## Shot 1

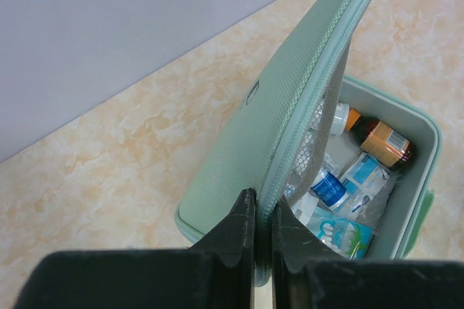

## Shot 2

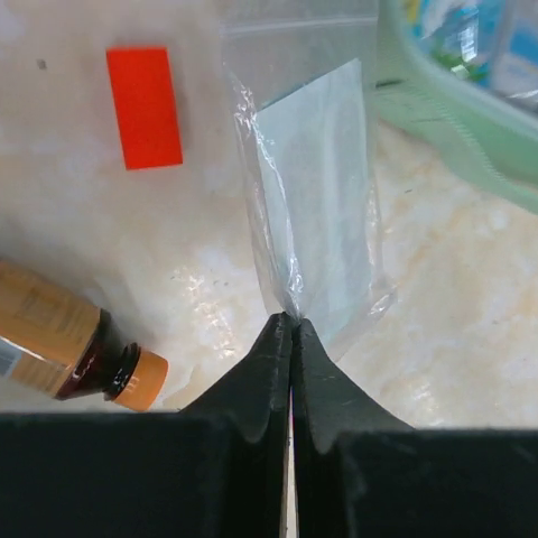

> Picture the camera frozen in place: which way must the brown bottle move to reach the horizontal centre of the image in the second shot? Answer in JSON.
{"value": "right"}
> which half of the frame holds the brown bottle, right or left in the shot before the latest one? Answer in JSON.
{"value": "right"}
